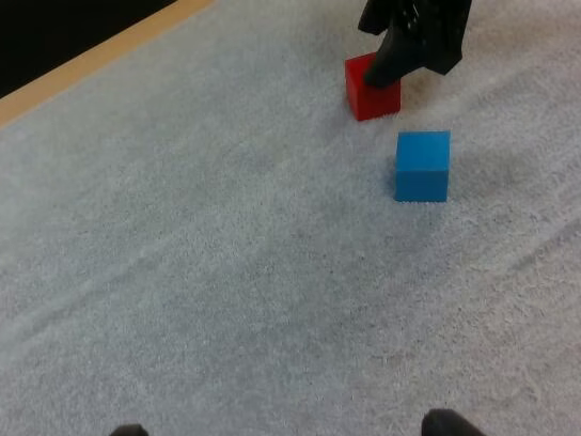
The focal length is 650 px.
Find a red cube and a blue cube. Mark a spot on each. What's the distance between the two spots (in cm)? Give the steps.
Red cube: pixel (371, 102), depth ≈ 56.8 cm
Blue cube: pixel (423, 152), depth ≈ 50.1 cm
Gap in the image plane ≈ 6.2 cm
Depth gap = 56.8 − 50.1 = 6.7 cm
Distance = √(gap in the image plane² + depth gap²) = √(6.2² + 6.7²) = 9.1 cm
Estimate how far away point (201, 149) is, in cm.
60.5
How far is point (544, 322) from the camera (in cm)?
45.3
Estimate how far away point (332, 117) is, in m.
0.594
